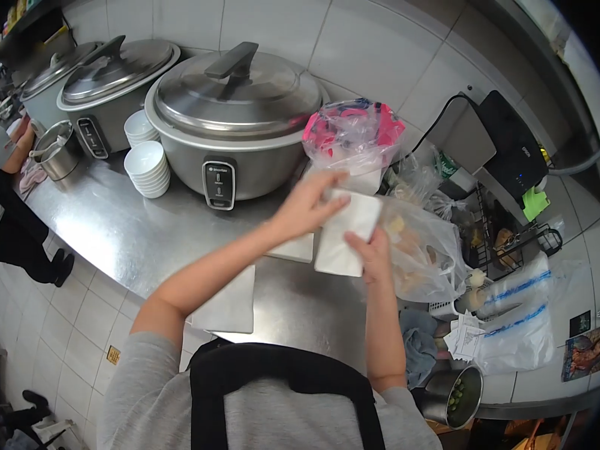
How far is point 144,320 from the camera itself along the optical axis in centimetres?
23.5

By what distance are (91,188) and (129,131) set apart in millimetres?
229

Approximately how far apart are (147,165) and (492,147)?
768 millimetres

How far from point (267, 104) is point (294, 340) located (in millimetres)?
511

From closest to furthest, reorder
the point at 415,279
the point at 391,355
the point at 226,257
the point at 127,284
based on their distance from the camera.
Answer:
the point at 226,257
the point at 391,355
the point at 127,284
the point at 415,279

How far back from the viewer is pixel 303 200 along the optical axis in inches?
12.29

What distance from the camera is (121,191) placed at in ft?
1.703

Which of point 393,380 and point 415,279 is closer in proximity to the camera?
point 393,380

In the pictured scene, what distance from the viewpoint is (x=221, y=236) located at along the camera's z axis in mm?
556

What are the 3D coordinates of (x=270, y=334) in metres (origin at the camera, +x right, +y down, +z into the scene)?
(-0.063, 0.245, 0.473)

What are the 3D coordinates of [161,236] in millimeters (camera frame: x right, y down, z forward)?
(-344, 26, 501)

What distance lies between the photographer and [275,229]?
0.312m

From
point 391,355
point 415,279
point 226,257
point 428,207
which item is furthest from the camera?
point 428,207

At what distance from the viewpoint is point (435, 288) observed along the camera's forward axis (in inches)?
19.18

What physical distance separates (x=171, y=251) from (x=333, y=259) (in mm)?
386

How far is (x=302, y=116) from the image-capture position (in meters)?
0.425

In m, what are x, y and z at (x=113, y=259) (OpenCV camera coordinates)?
(-0.455, 0.079, 0.422)

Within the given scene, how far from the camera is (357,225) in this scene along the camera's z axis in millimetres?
354

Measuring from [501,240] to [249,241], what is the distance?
0.707 meters

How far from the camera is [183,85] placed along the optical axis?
36.2cm

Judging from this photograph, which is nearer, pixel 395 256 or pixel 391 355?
pixel 391 355

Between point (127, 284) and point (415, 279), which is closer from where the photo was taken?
point (127, 284)

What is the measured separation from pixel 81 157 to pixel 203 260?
0.712 m
